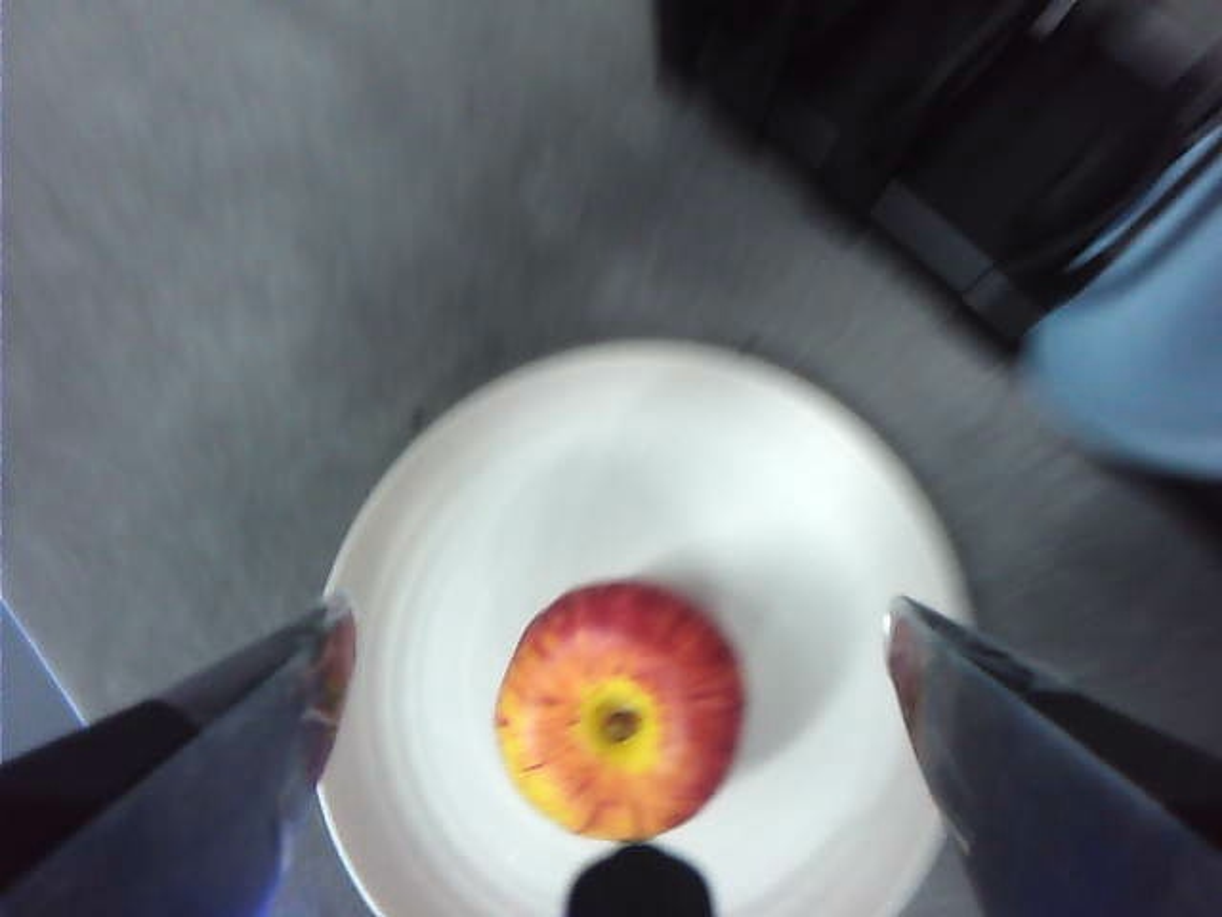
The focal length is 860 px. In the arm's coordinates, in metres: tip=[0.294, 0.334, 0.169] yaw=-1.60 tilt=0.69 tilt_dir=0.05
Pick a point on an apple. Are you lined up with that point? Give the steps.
Apple: at (621, 688)
Spot straight below the gripper: (643, 666)
Offset right in the picture ≈ -0.005 m
Offset up in the picture ≈ -0.005 m
Picture right, in the arm's axes = (cos(yaw), sin(yaw)) = (cos(-1.60), sin(-1.60)) = (-0.029, -1.000)
Picture up, in the arm's axes = (-sin(yaw), cos(yaw)) = (1.000, -0.029)
Move = offset right * picture right + offset up * picture up = -0.005 * (-0.029, -1.000) + (-0.005) * (1.000, -0.029) = (-0.005, 0.005) m
New position = tip + move = (0.294, 0.334) + (-0.005, 0.005) = (0.289, 0.339) m
Length of the move = sqrt((-0.005)^2 + 0.005^2) = 0.007 m
Lined up (within 0.02 m)? 0.007 < 0.02, so yes
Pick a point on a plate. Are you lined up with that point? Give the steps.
Plate: at (694, 469)
Spot straight below the gripper: (643, 666)
Offset right in the picture ≈ 0.015 m
Offset up in the picture ≈ 0.070 m
Picture right, in the arm's axes = (cos(yaw), sin(yaw)) = (cos(-1.60), sin(-1.60)) = (-0.029, -1.000)
Picture up, in the arm's axes = (-sin(yaw), cos(yaw)) = (1.000, -0.029)
Move = offset right * picture right + offset up * picture up = 0.015 * (-0.029, -1.000) + 0.070 * (1.000, -0.029) = (0.070, -0.017) m
New position = tip + move = (0.294, 0.334) + (0.070, -0.017) = (0.364, 0.317) m
Length of the move = sqrt(0.070^2 + (-0.017)^2) = 0.072 m
Lined up (within 0.02 m)? 0.072 >= 0.02, so no
